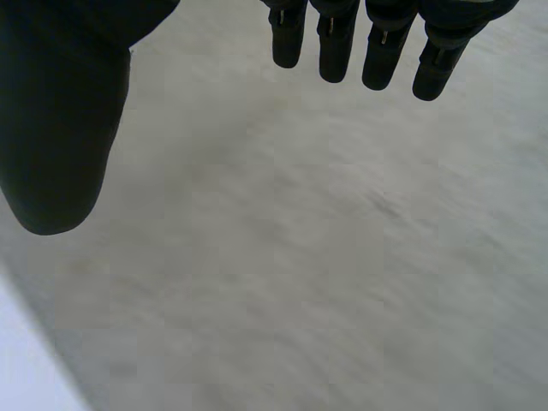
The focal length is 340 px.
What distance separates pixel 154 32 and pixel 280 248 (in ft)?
1.711

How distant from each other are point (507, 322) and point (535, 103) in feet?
1.351

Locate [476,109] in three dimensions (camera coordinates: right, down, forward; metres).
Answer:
(0.388, -0.177, 0.631)

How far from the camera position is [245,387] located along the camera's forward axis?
509 mm

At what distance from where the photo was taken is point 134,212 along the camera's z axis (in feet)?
1.943

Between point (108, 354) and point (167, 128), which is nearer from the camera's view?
point (108, 354)

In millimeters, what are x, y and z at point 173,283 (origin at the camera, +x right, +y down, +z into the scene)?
(-161, 134, 556)

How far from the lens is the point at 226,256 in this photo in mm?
567

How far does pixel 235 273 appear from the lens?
21.98 inches

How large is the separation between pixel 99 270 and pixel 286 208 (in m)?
0.333

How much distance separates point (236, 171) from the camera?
0.609 meters

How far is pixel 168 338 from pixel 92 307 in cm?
13.7

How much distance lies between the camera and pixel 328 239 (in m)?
0.570

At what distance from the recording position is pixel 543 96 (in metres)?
0.635

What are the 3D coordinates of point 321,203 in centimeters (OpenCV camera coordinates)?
(8.8, 0.1, 58.8)

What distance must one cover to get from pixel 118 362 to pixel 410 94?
27.37 inches

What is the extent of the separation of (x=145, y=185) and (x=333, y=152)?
13.59 inches

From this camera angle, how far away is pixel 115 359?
0.526m

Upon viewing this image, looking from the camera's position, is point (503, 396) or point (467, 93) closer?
point (503, 396)

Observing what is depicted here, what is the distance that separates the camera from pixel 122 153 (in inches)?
24.61

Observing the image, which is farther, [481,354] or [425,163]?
[425,163]
